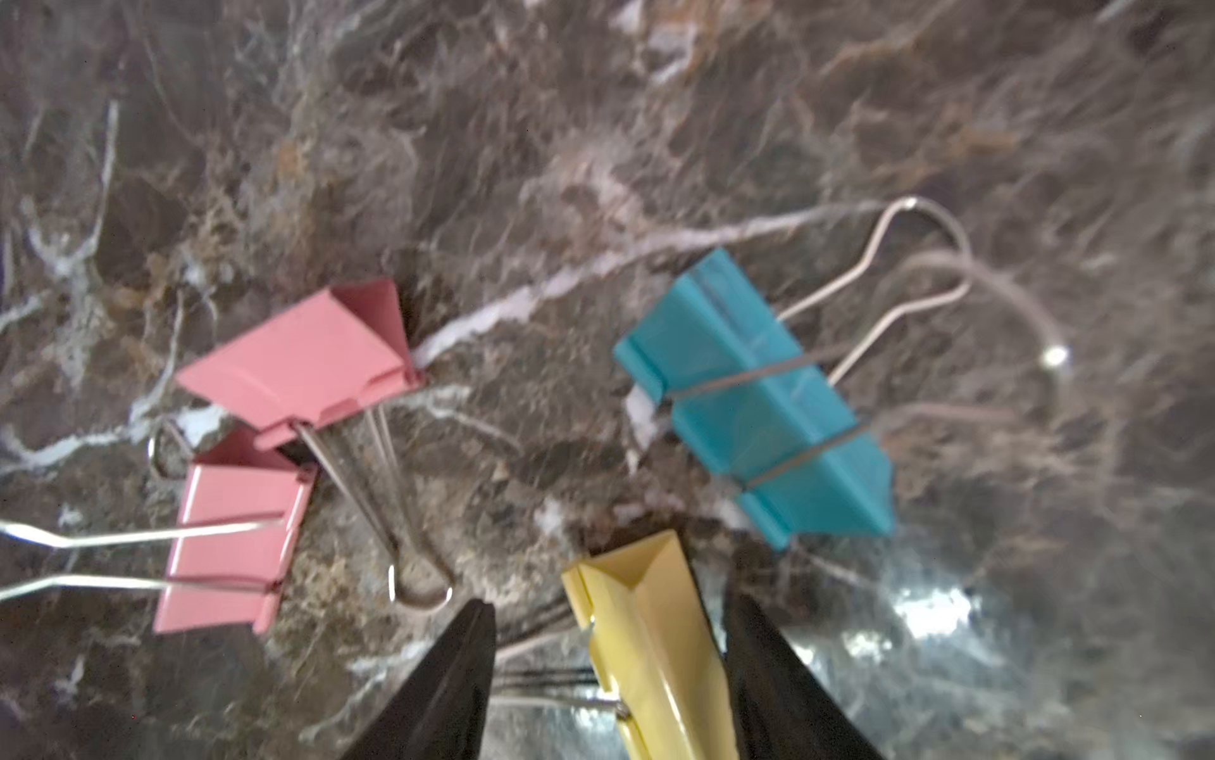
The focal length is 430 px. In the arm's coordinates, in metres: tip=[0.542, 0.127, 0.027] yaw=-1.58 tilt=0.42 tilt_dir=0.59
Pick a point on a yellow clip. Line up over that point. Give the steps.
Yellow clip: pixel (652, 644)
Spot straight below the gripper: (605, 624)
Offset right in the picture ~ 0.011 m
Offset up in the picture ~ 0.002 m
Picture right, in the arm's axes = (cos(yaw), sin(yaw)) = (cos(-1.58), sin(-1.58)) = (-0.009, -1.000)
Picture up, in the arm's axes = (-sin(yaw), cos(yaw)) = (1.000, -0.009)
Move = offset right * picture right + offset up * picture up = 0.011 * (-0.009, -1.000) + 0.002 * (1.000, -0.009) = (0.002, -0.011) m
Goal = tip + move = (0.542, 0.127) + (0.002, -0.011) = (0.544, 0.116) m
Length of the move = sqrt(0.002**2 + (-0.011)**2) = 0.011 m
Lined up already (within 0.02 m)? 0.011 < 0.02, so yes
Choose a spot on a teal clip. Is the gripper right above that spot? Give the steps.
Teal clip: pixel (755, 394)
Spot straight below the gripper: (605, 624)
Offset right in the picture ~ 0.029 m
Offset up in the picture ~ 0.051 m
Picture right, in the arm's axes = (cos(yaw), sin(yaw)) = (cos(-1.58), sin(-1.58)) = (-0.009, -1.000)
Picture up, in the arm's axes = (-sin(yaw), cos(yaw)) = (1.000, -0.009)
Move = offset right * picture right + offset up * picture up = 0.029 * (-0.009, -1.000) + 0.051 * (1.000, -0.009) = (0.051, -0.029) m
Goal = tip + move = (0.542, 0.127) + (0.051, -0.029) = (0.593, 0.098) m
Length of the move = sqrt(0.051**2 + (-0.029)**2) = 0.059 m
Lined up (within 0.02 m)? 0.059 >= 0.02, so no
